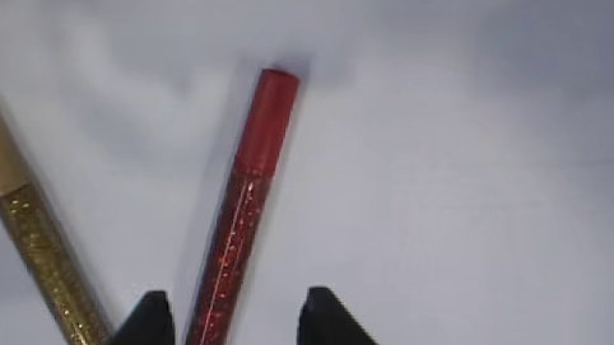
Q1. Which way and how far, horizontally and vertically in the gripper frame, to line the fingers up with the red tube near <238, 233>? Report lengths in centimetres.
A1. You'd move 0.4cm to the right and 2.8cm down.

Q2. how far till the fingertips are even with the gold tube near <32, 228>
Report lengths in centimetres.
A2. Still 9.1cm.

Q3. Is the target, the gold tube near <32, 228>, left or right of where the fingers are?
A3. Looks like left.

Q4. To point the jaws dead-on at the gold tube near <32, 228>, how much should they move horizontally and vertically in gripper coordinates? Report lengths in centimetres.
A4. Move 6.7cm to the left and 3.2cm down.

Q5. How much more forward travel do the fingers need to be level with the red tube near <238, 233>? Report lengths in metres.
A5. That'd be 0.078m.

